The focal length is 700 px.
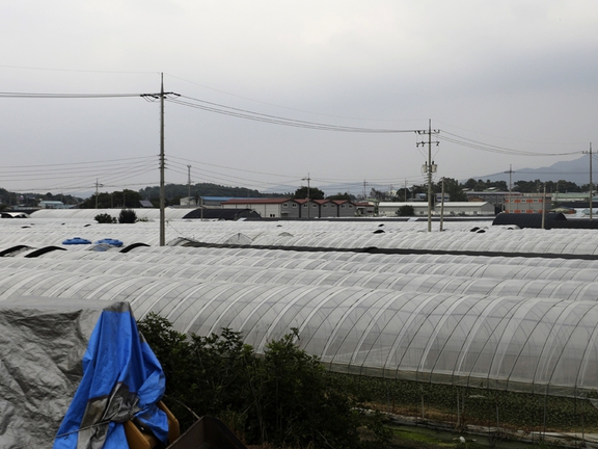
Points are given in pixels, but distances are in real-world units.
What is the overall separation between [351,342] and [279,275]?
30.1 ft

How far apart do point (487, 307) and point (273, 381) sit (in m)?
6.96

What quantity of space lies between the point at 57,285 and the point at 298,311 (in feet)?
29.6

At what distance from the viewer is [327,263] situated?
29512 mm

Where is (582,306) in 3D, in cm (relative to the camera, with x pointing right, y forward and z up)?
(641, 1565, -184)

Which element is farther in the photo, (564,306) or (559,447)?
(564,306)

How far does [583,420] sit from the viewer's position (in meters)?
13.0

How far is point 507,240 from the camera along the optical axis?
41093mm

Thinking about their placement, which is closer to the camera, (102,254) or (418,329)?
(418,329)

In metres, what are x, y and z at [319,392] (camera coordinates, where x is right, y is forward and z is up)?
(0.33, 11.21, -2.70)

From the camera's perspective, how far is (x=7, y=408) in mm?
7807

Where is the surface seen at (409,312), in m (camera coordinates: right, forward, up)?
(2.62, 16.48, -2.08)

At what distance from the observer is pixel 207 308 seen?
18642mm

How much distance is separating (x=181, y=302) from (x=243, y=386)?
8133 mm

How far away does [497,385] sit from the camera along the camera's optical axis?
46.3 feet

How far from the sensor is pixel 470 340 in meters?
15.1

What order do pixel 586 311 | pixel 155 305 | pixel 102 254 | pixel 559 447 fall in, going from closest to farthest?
pixel 559 447, pixel 586 311, pixel 155 305, pixel 102 254

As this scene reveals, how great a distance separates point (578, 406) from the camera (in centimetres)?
1324

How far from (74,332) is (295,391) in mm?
4221

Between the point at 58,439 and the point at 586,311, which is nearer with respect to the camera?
the point at 58,439

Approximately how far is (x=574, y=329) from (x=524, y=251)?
25323 millimetres

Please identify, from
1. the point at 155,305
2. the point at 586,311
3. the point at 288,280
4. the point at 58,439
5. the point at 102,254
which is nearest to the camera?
the point at 58,439

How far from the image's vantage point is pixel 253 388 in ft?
36.8
